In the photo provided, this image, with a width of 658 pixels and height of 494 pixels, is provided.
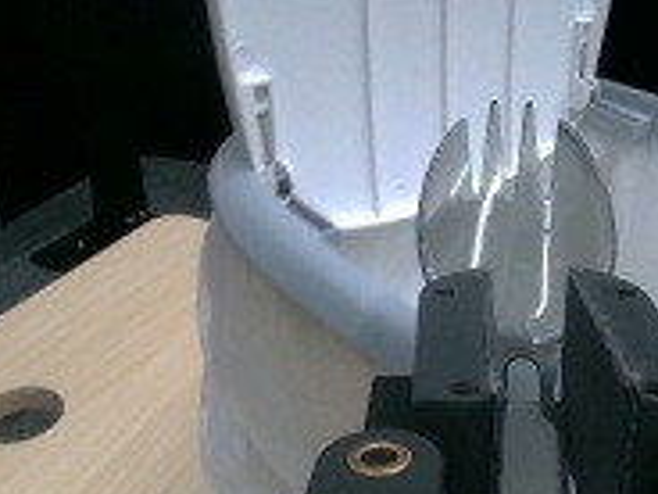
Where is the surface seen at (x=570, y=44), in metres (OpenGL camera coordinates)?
(0.091, 0.076, -0.284)

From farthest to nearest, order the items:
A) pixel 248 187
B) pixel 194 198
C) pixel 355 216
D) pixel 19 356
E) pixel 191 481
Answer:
pixel 194 198 → pixel 19 356 → pixel 191 481 → pixel 355 216 → pixel 248 187

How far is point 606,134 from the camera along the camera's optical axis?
0.30 m

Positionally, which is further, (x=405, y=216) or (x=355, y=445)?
(x=405, y=216)

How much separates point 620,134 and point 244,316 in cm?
17.5

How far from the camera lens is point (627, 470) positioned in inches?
2.78

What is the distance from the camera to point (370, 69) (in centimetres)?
23.6

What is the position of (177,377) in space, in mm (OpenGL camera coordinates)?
(-96, -86, -524)

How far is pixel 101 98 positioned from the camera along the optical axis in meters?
1.60

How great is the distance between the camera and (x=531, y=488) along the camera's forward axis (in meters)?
0.08

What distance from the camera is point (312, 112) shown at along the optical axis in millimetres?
227

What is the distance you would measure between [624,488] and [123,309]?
0.55m

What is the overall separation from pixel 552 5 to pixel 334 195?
110mm

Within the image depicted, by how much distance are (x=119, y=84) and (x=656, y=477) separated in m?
1.64

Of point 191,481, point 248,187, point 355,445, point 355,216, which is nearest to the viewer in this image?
point 355,445

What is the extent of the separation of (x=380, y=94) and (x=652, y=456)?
7.30 inches

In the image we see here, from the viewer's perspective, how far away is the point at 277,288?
187 millimetres

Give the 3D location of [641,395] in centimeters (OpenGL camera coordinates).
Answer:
(3.0, -1.4, -7.0)

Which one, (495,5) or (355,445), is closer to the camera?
(355,445)

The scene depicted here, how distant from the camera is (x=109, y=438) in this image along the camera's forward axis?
0.48 m

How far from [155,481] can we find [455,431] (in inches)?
15.86

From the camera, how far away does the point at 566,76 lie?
28.9cm

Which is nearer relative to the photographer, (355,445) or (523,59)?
(355,445)
